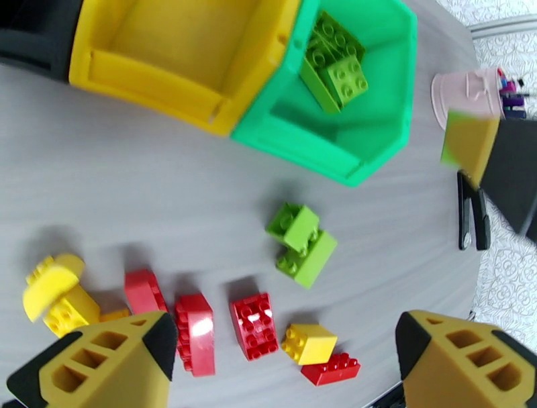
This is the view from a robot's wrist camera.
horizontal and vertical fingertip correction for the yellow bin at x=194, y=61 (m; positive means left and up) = 0.064, 0.090
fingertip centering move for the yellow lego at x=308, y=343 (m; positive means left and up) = -0.027, -0.139
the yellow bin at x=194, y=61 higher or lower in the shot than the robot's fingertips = higher
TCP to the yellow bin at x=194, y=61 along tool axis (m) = 0.159
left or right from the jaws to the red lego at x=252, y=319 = left
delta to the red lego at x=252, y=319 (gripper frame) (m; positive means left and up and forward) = 0.022, -0.104, 0.089
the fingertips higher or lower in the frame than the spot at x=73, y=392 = higher
